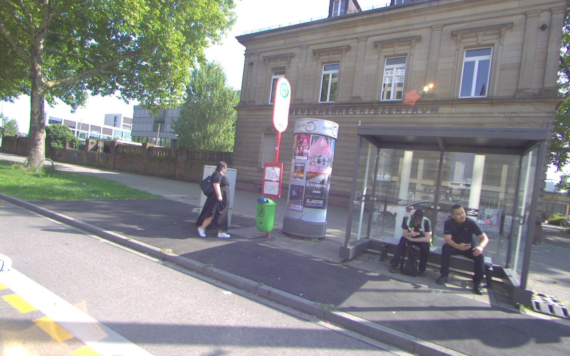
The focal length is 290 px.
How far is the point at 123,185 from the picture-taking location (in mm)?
14753

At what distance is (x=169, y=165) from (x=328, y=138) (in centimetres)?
1861

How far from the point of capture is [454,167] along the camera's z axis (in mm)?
13115

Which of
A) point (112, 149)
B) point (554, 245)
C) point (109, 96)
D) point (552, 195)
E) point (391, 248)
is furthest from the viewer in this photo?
point (552, 195)

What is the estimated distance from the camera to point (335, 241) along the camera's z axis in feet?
23.8

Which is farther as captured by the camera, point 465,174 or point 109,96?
point 109,96

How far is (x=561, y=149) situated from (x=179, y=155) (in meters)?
29.0

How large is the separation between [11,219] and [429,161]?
1441 cm

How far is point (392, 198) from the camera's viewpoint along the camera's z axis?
1411 centimetres

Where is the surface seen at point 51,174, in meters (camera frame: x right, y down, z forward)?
(-12.09, -0.56, 15.11)

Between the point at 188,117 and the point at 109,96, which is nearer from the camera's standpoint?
the point at 109,96

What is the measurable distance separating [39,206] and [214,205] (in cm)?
514

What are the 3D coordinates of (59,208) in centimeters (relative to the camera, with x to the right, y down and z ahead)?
(-591, 56, 762)

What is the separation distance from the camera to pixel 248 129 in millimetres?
18789

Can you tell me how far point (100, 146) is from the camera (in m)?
30.3

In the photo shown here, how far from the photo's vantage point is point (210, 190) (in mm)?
6027

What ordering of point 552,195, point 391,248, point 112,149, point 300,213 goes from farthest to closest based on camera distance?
point 552,195, point 112,149, point 300,213, point 391,248

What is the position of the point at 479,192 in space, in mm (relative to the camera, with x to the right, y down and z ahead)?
(3753, 133, 5684)

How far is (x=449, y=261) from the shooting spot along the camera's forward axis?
4.95 meters

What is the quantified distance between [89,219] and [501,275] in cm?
862

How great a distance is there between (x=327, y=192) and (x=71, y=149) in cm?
3467

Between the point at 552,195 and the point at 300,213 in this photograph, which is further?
the point at 552,195

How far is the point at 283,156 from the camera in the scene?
17332 mm
